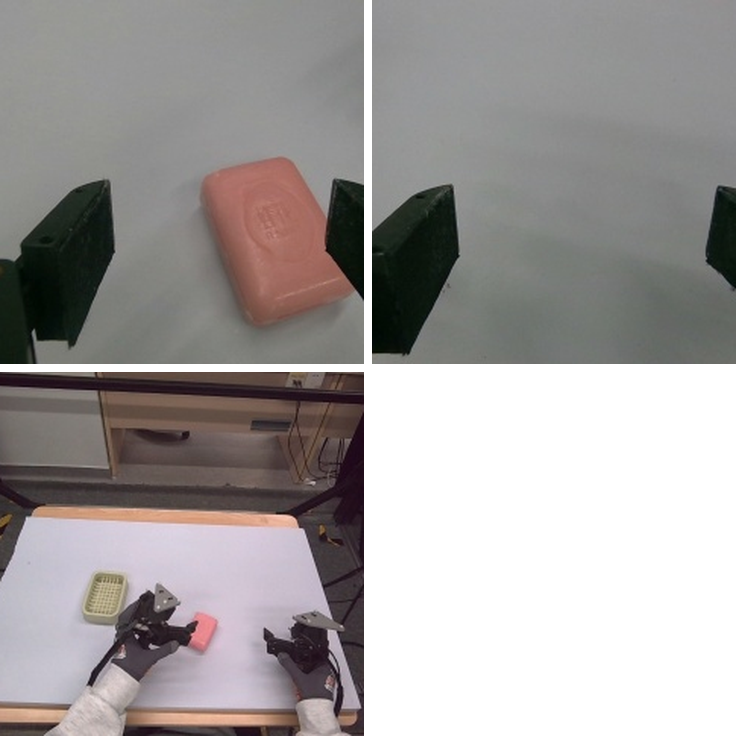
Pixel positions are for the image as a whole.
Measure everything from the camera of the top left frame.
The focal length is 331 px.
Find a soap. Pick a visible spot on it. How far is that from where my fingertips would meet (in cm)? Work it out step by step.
Where the fingertips would meet: pixel (214, 203), depth ≈ 11.4 cm
Soap: pixel (275, 235), depth ≈ 15.1 cm
Forward = object depth − fingertip depth = 15.1 − 11.4 = 3.7 cm
Right of the fingertips ≈ 3.1 cm
Down from the fingertips ≈ 1.7 cm
Straight-line distance = √(forward² + right² + down²) = √(3.7² + 3.1² + 1.7²) = 5.1 cm
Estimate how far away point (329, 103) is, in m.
0.245
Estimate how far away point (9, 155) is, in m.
0.209
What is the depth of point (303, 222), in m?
0.156
